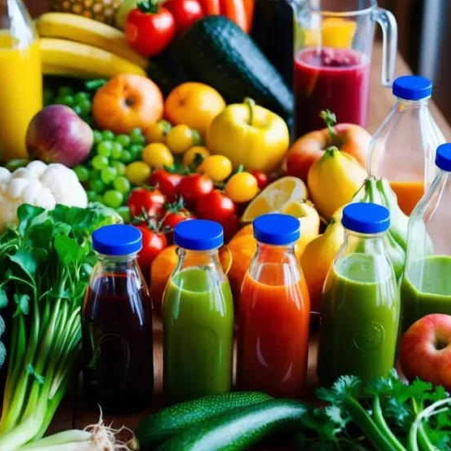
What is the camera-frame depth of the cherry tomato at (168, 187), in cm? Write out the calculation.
Edge pixels: (149, 179), (178, 188)
Actual span parallel to the image plane ≈ 4.7 cm
Apparent span = √((178 - 149)² + (188 - 179)²) = 30 px
Focal length ≈ 930 px
Distance = focal length × actual span / apparent span = 930 × 4.7 / 30 = 145.7 cm
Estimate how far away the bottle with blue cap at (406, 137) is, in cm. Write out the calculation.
Edge pixels: (419, 76), (408, 215)
Actual span parallel to the image plane ≈ 19.6 cm
Apparent span = √((419 - 408)² + (215 - 76)²) = 139 px
Distance = focal length × actual span / apparent span = 930 × 19.6 / 139 = 131.1 cm
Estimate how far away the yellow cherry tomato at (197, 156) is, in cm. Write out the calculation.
Edge pixels: (203, 146), (185, 167)
Actual span parallel to the image plane ≈ 4.6 cm
Apparent span = √((203 - 185)² + (167 - 146)²) = 28 px
Distance = focal length × actual span / apparent span = 930 × 4.6 / 28 = 152.8 cm
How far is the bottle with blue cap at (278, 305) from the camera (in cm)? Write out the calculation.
Edge pixels: (280, 213), (270, 394)
Actual span parallel to the image plane ≈ 20.1 cm
Apparent span = √((280 - 270)² + (394 - 213)²) = 181 px
Distance = focal length × actual span / apparent span = 930 × 20.1 / 181 = 103.3 cm
